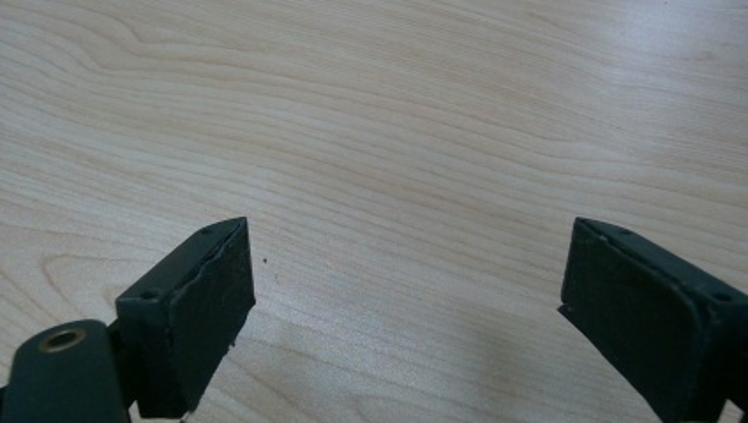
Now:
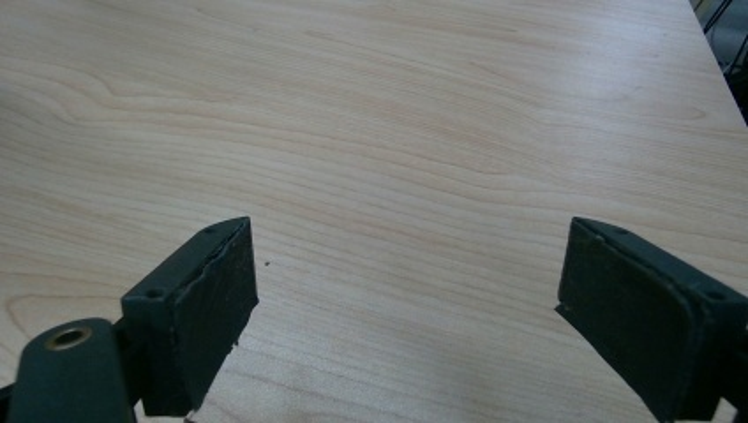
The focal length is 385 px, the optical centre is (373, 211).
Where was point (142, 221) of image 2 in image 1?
[175, 180]
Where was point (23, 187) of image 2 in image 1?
[52, 140]
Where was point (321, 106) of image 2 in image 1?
[364, 59]
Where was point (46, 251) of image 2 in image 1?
[78, 208]
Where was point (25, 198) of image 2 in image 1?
[54, 151]
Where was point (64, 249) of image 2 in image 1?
[96, 207]
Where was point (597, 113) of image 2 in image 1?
[675, 74]
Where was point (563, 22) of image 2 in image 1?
out of view
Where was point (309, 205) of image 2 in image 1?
[354, 168]
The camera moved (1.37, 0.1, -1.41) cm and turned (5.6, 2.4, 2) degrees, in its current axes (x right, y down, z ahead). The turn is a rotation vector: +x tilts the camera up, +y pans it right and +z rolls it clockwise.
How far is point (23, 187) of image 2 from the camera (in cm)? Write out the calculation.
Same point in image 1: (52, 140)
Lens distortion: small
Corrected for the turn = (52, 140) rotated by (-5.6, -2.4, -2) degrees = (26, 188)
Shift in x = 26 - 23 = 3 px, too small to triangulate
Estimated depth ~ 17.2 cm
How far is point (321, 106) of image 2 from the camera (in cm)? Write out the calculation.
Same point in image 1: (364, 59)
Lens distortion: small
Corrected for the turn = (364, 59) rotated by (-5.6, -2.4, -2) degrees = (344, 101)
Shift in x = 344 - 321 = 23 px
Pixels from centre = 344 - 373 = -29 px
Depth = (focal length * move right - pixels from centre * move ahead) / shift = (385 * 1.37 - (-29) * (-1.41)) / 23 = (527.45 - 40.89) / 23 = 486.56 / 23 = 21.2 cm
